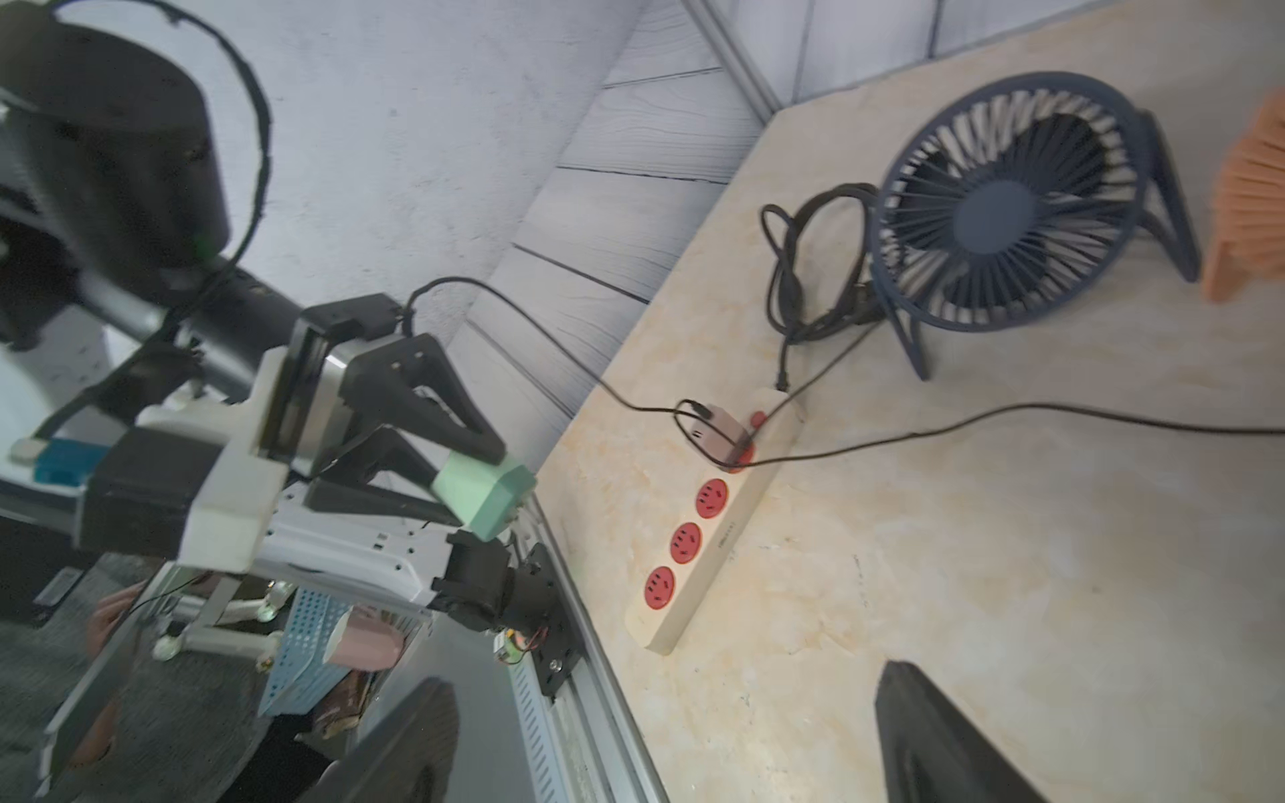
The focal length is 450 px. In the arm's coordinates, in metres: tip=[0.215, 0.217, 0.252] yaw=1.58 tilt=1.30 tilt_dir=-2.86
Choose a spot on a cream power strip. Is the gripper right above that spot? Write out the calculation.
Cream power strip: at (711, 514)
Spot straight below the gripper: (986, 793)
Offset right in the image ~ -0.124 m
Offset up in the image ~ 0.189 m
Image right, in the arm's axes = (cos(yaw), sin(yaw)) = (cos(1.58), sin(1.58)) = (-0.009, 1.000)
Image up, in the arm's axes = (-sin(yaw), cos(yaw)) = (-1.000, -0.009)
Move = offset right * image right + offset up * image up = -0.124 * (-0.009, 1.000) + 0.189 * (-1.000, -0.009) = (-0.188, -0.126) m
Target = tip + move = (0.215, 0.217) + (-0.188, -0.126) = (0.027, 0.091) m
Distance to move = sqrt((-0.188)**2 + (-0.126)**2) = 0.226 m
Lined up (within 0.02 m)? 0.226 >= 0.02, so no
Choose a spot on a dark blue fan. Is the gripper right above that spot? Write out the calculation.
Dark blue fan: at (1010, 210)
Spot straight below the gripper: (986, 793)
Offset right in the image ~ 0.143 m
Offset up in the image ~ 0.243 m
Image right, in the arm's axes = (cos(yaw), sin(yaw)) = (cos(1.58), sin(1.58)) = (-0.009, 1.000)
Image up, in the arm's axes = (-sin(yaw), cos(yaw)) = (-1.000, -0.009)
Move = offset right * image right + offset up * image up = 0.143 * (-0.009, 1.000) + 0.243 * (-1.000, -0.009) = (-0.244, 0.141) m
Target = tip + move = (0.215, 0.217) + (-0.244, 0.141) = (-0.029, 0.358) m
Distance to move = sqrt((-0.244)**2 + 0.141**2) = 0.282 m
Lined up (within 0.02 m)? 0.282 >= 0.02, so no
